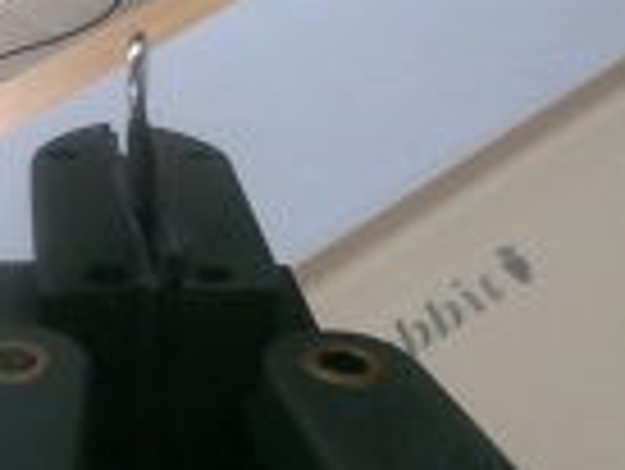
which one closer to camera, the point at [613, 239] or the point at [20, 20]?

The point at [613, 239].

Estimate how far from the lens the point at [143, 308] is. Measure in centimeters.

8.9 centimetres.

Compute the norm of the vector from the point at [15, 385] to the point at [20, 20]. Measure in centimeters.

259.2 centimetres.

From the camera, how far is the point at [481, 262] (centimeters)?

38.4 centimetres.

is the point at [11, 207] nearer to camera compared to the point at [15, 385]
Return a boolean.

False

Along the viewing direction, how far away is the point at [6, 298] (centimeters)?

9.2 centimetres.

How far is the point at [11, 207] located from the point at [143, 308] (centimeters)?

41.1 centimetres.

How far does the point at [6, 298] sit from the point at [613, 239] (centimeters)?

31.9 centimetres.

